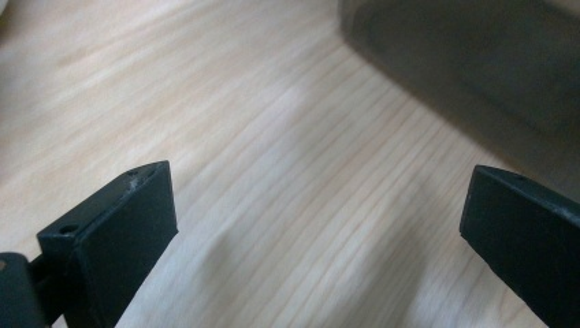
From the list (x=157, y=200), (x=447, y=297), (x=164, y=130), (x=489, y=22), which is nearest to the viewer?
(x=157, y=200)

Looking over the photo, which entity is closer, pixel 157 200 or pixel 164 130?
pixel 157 200

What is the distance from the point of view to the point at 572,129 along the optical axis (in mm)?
139

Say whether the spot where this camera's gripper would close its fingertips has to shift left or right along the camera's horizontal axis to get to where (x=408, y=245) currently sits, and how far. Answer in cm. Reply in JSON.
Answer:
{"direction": "right", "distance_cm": 3.6}

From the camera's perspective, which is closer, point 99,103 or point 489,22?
point 99,103

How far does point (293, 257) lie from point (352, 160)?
0.049 m

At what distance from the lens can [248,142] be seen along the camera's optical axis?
0.135 meters

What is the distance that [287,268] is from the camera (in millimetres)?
110

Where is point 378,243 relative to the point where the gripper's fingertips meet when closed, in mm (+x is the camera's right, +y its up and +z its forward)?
(24, -23, 1)

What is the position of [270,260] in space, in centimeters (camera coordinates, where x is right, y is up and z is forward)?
(-0.7, -3.6, 11.2)

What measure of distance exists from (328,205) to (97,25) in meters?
0.169

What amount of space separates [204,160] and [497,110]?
0.142 m

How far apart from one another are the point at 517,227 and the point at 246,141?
10.2cm

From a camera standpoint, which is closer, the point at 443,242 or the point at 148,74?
the point at 443,242

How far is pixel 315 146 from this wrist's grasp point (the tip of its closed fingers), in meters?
0.026

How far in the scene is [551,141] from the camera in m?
0.136

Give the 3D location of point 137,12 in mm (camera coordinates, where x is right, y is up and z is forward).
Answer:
(-91, 91, 176)

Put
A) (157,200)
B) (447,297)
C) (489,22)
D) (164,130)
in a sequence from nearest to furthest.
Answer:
(157,200) < (447,297) < (164,130) < (489,22)

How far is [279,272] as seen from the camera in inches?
4.31

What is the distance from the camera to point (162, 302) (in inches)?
4.13

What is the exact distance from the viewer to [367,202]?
0.400 feet

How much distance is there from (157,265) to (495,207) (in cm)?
11.1

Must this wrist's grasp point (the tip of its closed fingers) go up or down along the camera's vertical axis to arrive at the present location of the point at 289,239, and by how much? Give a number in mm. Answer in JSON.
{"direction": "down", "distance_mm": 22}

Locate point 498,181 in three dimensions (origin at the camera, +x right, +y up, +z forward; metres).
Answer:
(0.052, -0.004, 0.073)

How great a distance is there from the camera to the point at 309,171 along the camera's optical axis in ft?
0.422

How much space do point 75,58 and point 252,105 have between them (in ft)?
0.337

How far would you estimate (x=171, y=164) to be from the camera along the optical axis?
0.426 feet
